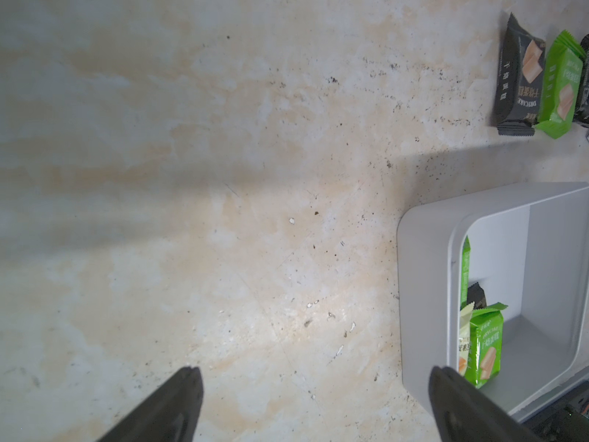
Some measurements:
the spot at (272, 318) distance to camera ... 182 mm.
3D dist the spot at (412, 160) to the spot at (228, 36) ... 156 mm.
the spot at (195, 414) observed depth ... 88 mm.
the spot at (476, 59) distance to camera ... 212 mm.
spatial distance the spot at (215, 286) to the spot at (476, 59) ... 276 mm.
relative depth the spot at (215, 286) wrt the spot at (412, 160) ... -39 mm.
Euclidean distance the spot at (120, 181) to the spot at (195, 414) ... 115 mm.
